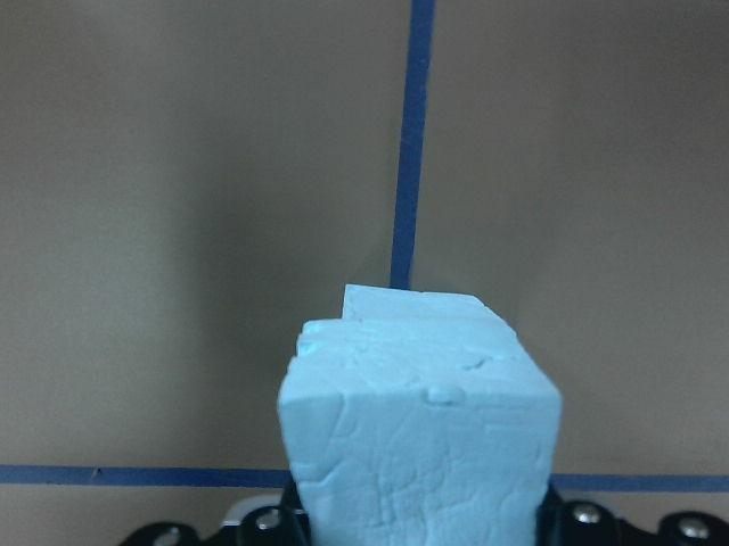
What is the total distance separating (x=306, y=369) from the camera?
0.424 ft

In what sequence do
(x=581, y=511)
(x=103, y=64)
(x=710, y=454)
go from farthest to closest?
(x=710, y=454) > (x=103, y=64) > (x=581, y=511)

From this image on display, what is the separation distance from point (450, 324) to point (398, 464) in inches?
1.98

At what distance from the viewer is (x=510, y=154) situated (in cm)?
23.7

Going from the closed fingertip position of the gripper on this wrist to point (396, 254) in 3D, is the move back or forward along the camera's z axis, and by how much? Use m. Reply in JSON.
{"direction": "forward", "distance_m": 0.083}

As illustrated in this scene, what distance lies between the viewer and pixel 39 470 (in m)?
0.254

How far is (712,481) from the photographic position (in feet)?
0.909

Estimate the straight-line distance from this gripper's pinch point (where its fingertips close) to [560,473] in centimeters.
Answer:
14.8

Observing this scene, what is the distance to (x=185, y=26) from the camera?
0.719 feet

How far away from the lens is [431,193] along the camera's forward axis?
239 mm

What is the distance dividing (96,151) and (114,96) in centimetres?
2.5

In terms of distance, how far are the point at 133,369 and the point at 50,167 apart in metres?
0.096

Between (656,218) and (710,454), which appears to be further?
(710,454)

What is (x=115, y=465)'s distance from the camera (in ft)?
0.840

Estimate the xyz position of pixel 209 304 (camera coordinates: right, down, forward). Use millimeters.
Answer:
(-73, 13, 243)

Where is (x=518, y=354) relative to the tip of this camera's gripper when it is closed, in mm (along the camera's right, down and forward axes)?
(28, -36, -20)

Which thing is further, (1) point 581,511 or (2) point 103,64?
(2) point 103,64

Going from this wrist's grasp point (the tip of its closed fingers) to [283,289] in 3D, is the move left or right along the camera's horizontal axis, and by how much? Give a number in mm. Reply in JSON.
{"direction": "left", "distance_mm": 51}

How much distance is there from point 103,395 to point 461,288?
0.176 m

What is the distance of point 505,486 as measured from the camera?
12.4cm

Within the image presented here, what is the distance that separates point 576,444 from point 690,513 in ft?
0.570

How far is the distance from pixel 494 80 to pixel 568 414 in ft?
0.542

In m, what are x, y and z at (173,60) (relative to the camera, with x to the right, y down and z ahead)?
(-0.081, -0.090, 0.222)

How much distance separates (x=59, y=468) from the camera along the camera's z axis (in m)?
0.254

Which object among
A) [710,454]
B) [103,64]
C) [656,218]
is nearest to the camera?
[103,64]

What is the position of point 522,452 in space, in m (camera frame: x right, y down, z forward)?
(0.036, 0.041, 0.122)

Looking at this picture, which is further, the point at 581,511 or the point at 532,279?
the point at 532,279
